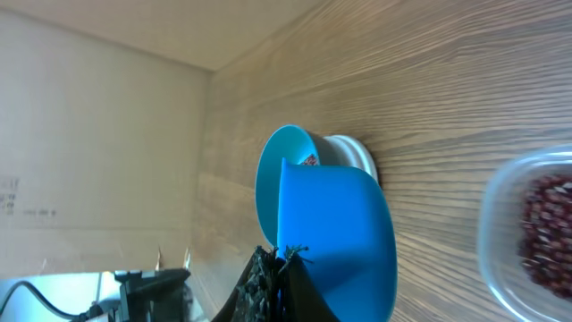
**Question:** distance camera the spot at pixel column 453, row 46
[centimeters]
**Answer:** The camera is 32 centimeters from the spot at pixel column 453, row 46.

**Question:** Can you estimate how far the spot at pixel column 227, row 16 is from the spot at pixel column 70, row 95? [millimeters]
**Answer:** Just about 607 millimeters.

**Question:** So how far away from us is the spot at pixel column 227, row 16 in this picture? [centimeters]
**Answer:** The depth is 65 centimeters.

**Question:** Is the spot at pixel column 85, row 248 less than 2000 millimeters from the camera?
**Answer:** Yes

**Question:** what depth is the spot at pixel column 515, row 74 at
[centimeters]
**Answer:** Roughly 26 centimeters.

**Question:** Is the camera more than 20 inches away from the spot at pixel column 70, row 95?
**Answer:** Yes

